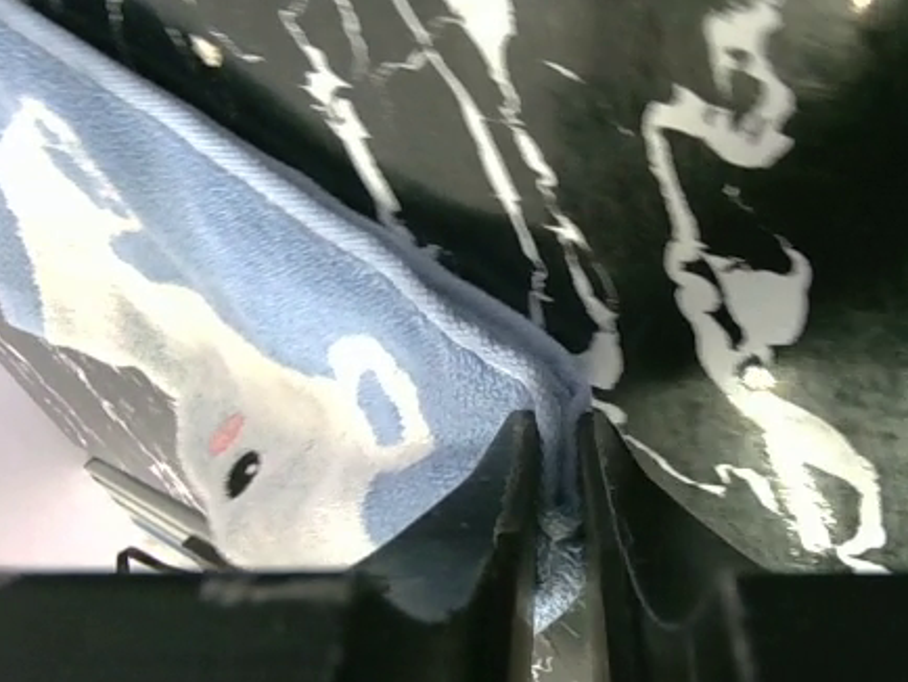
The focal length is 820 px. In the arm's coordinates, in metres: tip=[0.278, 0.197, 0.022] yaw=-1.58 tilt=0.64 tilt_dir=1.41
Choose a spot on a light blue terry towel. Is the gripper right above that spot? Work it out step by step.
Light blue terry towel: pixel (339, 377)
Spot straight below the gripper: (602, 383)
Offset right in the image: about -0.061 m
Offset up in the image: about -0.024 m
Image right, in the arm's axes = (cos(yaw), sin(yaw)) = (cos(-1.58), sin(-1.58)) = (-0.009, -1.000)
Image up, in the arm's axes = (-sin(yaw), cos(yaw)) = (1.000, -0.009)
Move = offset right * image right + offset up * image up = -0.061 * (-0.009, -1.000) + (-0.024) * (1.000, -0.009) = (-0.023, 0.061) m
Goal = tip + move = (0.278, 0.197) + (-0.023, 0.061) = (0.255, 0.258) m
Length of the move = sqrt((-0.023)^2 + 0.061^2) = 0.065 m
Lined up (within 0.02 m)? 0.065 >= 0.02, so no
